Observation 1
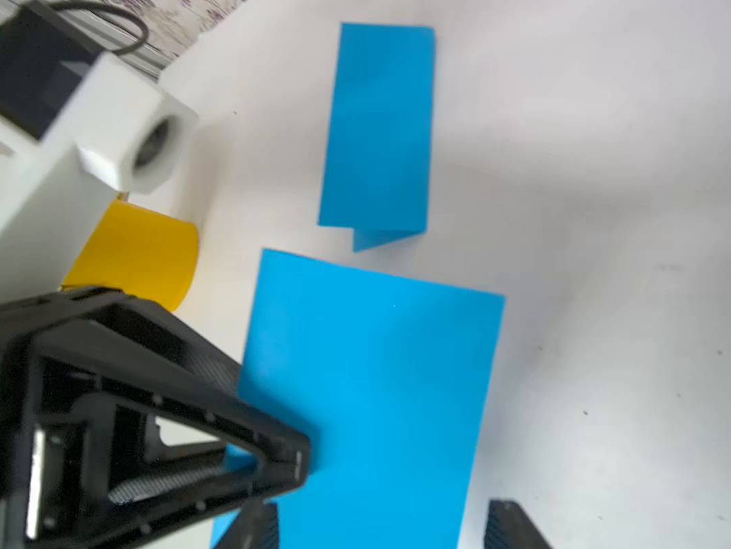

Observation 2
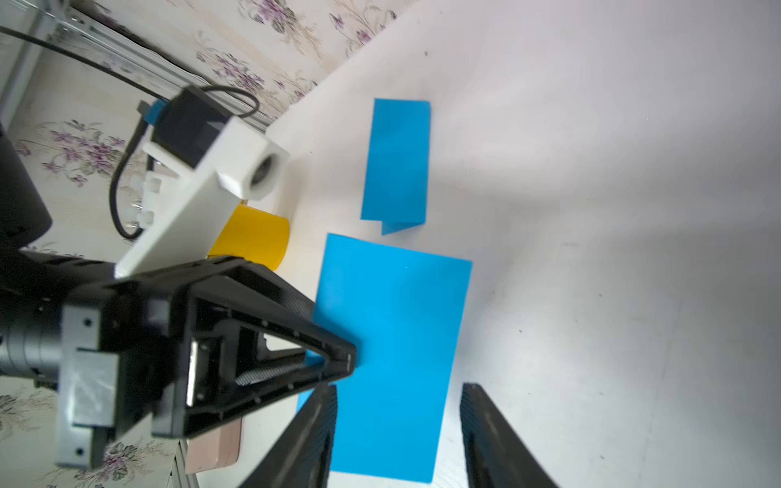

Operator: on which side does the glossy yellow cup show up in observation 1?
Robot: left
